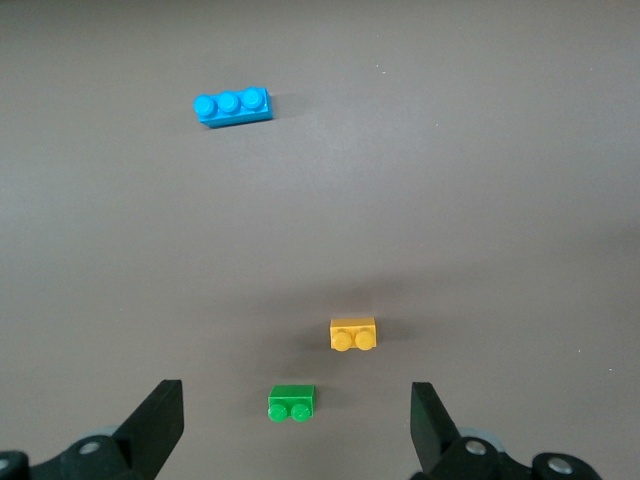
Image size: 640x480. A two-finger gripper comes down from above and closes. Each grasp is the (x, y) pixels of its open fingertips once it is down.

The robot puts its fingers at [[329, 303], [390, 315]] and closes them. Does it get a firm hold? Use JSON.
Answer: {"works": false, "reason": "misses"}

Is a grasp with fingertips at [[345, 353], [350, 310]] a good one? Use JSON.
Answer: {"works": true}

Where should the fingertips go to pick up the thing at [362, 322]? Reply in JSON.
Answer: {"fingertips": [[323, 322], [382, 339]]}

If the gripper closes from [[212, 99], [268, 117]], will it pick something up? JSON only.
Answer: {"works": false, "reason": "finger_hits_object"}

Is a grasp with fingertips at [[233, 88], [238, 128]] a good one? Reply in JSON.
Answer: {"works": true}

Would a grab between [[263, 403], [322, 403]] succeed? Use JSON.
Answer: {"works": true}

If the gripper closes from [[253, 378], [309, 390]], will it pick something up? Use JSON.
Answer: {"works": false, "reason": "slips"}

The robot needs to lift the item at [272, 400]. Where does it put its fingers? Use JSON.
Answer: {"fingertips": [[287, 377], [295, 424]]}

